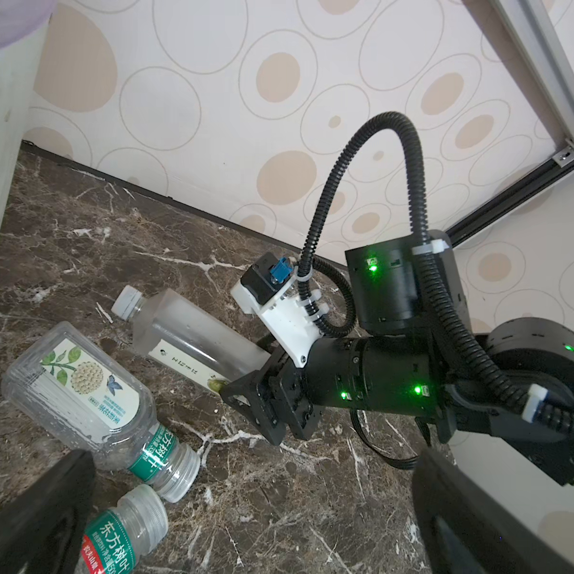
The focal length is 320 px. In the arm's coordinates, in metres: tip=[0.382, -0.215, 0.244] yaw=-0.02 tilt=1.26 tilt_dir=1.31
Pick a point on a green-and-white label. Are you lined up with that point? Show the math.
Green-and-white label: at (84, 393)
Going straight down, the gripper lands at: (62, 543)
Error right in the picture ≈ -0.026 m, after correcting for the viewing angle (in raw pixels, the point is right of the landing spot)
Error up in the picture ≈ 0.079 m
Picture right, in the arm's axes = (cos(yaw), sin(yaw)) = (cos(-0.02), sin(-0.02)) = (1.000, -0.020)
Picture up, in the arm's axes = (-sin(yaw), cos(yaw)) = (0.020, 1.000)
Move = error right × picture right + error up × picture up = -0.026 × (1.000, -0.020) + 0.079 × (0.020, 1.000) = (-0.024, 0.080) m
Goal = tip + move = (0.382, -0.215) + (-0.024, 0.080) = (0.358, -0.135) m
Distance to move = √((-0.024)² + 0.080²) = 0.084 m
Lined up (within 0.02 m)? 0.084 ≥ 0.02, so no
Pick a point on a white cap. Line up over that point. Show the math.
White cap: at (127, 303)
Going straight down, the gripper lands at: (62, 543)
Error right in the picture ≈ -0.012 m, after correcting for the viewing angle (in raw pixels, the point is right of the landing spot)
Error up in the picture ≈ 0.168 m
Picture right, in the arm's axes = (cos(yaw), sin(yaw)) = (cos(-0.02), sin(-0.02)) = (1.000, -0.020)
Picture up, in the arm's axes = (-sin(yaw), cos(yaw)) = (0.020, 1.000)
Move = error right × picture right + error up × picture up = -0.012 × (1.000, -0.020) + 0.168 × (0.020, 1.000) = (-0.009, 0.168) m
Goal = tip + move = (0.382, -0.215) + (-0.009, 0.168) = (0.373, -0.047) m
Distance to move = √((-0.009)² + 0.168²) = 0.168 m
Lined up before the move (within 0.02 m)? 0.168 ≥ 0.02, so no
